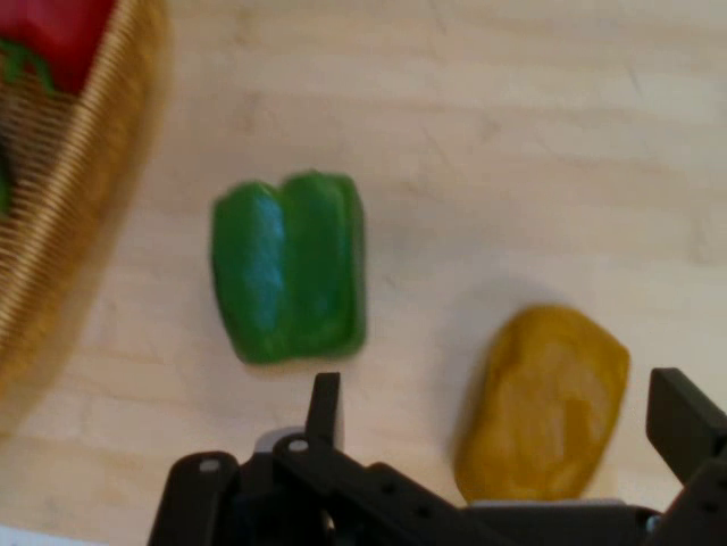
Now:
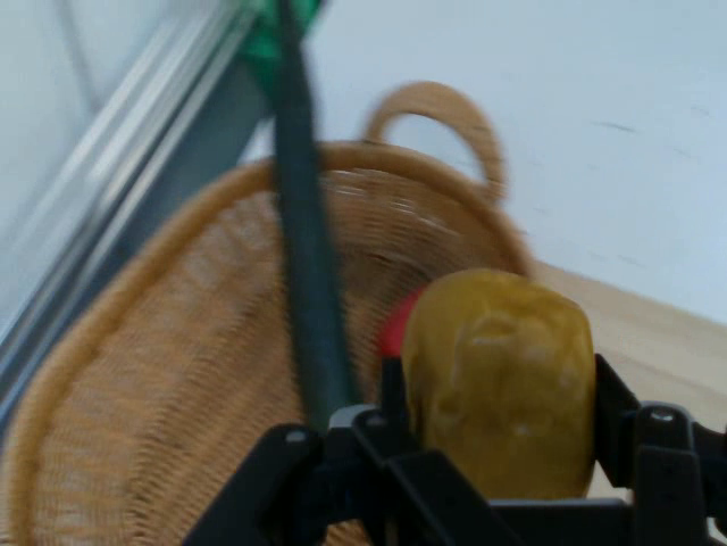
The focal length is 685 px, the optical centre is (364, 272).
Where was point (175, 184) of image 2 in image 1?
out of view
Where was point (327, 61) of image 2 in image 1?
out of view
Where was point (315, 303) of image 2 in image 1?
out of view
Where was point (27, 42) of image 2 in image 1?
out of view
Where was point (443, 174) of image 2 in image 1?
out of view
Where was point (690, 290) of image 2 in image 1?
out of view
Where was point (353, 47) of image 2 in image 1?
out of view
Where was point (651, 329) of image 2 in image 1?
out of view
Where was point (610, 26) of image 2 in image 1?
out of view
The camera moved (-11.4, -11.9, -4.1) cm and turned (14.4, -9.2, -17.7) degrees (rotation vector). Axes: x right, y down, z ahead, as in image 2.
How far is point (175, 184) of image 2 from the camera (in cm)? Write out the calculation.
Same point in image 1: out of view, so can't triangulate
Estimated depth ≈ 72.9 cm
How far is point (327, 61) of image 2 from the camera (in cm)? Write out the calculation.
Same point in image 1: out of view, so can't triangulate
Estimated depth ≈ 65.1 cm
